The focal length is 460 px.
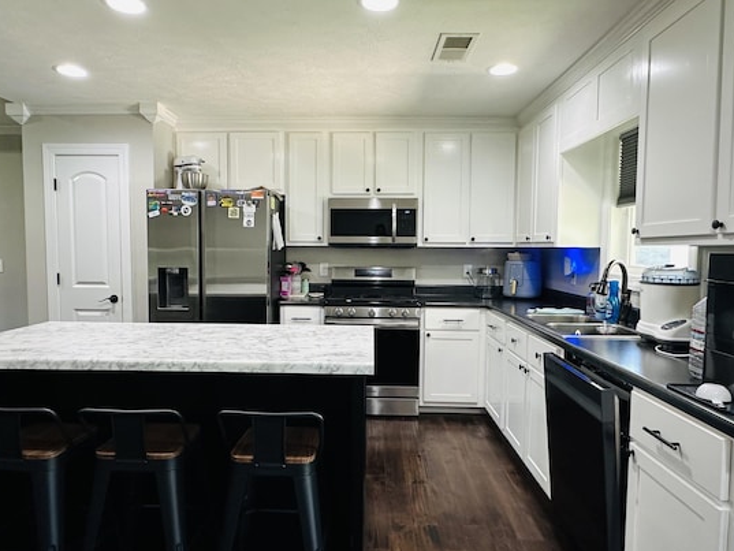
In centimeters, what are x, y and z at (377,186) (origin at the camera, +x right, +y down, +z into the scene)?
(9, -76, 392)

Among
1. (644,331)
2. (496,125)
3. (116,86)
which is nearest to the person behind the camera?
(644,331)

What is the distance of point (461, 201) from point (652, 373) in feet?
8.41

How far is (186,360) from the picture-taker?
1529 millimetres

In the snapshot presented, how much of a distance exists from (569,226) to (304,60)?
1.97 m

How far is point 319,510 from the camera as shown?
152 cm

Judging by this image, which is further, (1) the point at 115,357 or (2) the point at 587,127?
(2) the point at 587,127

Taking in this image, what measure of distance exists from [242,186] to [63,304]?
1771 mm

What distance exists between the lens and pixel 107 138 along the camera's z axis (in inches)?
143

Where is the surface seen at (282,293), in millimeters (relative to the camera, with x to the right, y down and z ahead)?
(-724, 151, 3866)

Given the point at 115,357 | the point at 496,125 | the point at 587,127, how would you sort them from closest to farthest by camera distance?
the point at 115,357, the point at 587,127, the point at 496,125

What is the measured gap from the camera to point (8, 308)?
4.33 m

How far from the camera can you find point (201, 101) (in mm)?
3471

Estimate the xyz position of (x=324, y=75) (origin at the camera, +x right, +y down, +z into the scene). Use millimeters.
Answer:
(-277, -1293, 2942)

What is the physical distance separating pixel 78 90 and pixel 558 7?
319 centimetres

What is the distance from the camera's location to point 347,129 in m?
3.89

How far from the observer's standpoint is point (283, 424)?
1.43 meters

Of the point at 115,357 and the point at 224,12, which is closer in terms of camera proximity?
the point at 115,357

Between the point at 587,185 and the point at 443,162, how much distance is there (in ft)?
4.15

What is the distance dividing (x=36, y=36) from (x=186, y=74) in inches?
31.6

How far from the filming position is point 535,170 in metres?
3.47

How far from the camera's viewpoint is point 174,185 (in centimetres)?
389

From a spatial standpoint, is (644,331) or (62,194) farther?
(62,194)
